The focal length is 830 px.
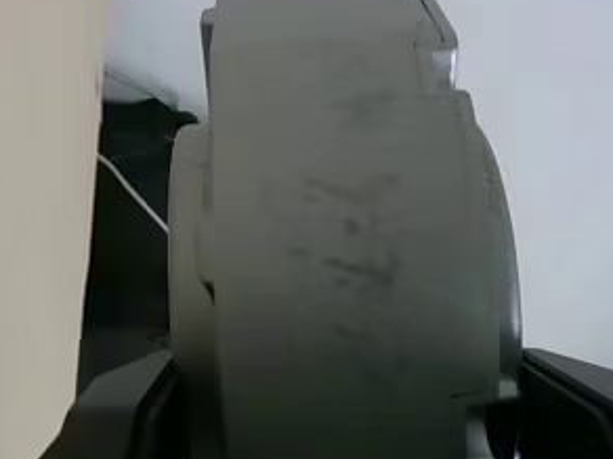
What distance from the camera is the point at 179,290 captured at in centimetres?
9.6

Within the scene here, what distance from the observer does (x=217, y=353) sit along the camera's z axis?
8.6 centimetres

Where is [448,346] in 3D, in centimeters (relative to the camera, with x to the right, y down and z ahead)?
(1.5, 1.3, 8.7)

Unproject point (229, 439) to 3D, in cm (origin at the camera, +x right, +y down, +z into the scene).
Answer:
(-0.8, 2.2, 8.6)

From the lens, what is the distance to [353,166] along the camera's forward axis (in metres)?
0.10

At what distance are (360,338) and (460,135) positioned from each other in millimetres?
28

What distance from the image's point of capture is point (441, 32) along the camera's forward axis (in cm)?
10.9

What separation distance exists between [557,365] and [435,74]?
0.04m

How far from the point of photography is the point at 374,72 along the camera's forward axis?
0.338 feet

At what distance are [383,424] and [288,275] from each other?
1.9 centimetres

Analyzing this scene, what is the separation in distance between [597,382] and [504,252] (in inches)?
0.71

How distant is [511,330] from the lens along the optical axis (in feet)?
0.30

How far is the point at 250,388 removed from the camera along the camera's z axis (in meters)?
0.09

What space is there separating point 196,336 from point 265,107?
0.03 m

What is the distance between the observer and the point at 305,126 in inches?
3.86

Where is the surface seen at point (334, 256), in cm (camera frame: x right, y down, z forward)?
(0.3, 0.3, 8.9)

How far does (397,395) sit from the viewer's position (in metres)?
0.09

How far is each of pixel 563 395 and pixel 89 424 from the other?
0.05 metres
